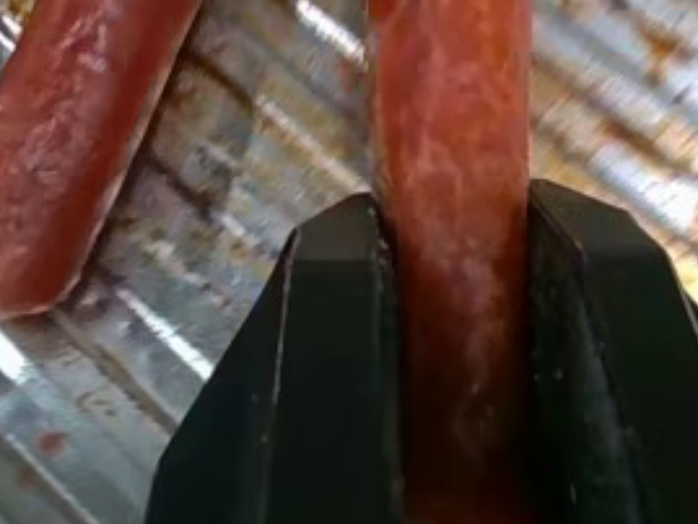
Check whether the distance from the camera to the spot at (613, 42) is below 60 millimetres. No
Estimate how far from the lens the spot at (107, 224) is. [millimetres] Around 128 millimetres.
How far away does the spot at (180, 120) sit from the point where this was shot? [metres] Its depth is about 0.130 metres.
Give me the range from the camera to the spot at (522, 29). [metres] Roughly 0.102 metres.
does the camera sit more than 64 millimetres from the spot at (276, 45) Yes
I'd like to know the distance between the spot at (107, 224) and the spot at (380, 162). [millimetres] Straight line: 44 millimetres.
